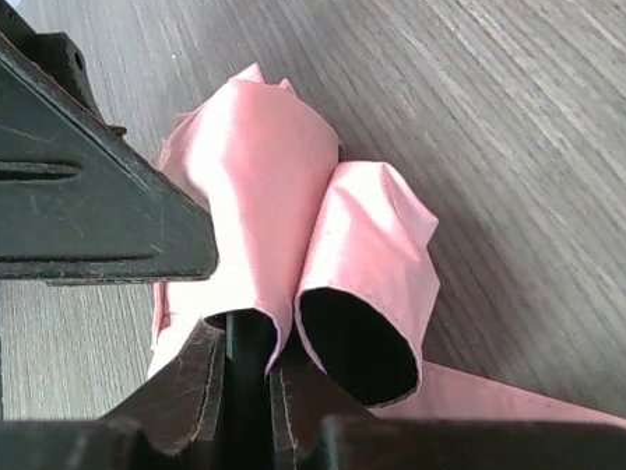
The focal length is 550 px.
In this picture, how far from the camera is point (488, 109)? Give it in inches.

About 6.1in

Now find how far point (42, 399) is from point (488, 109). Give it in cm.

About 26.7cm

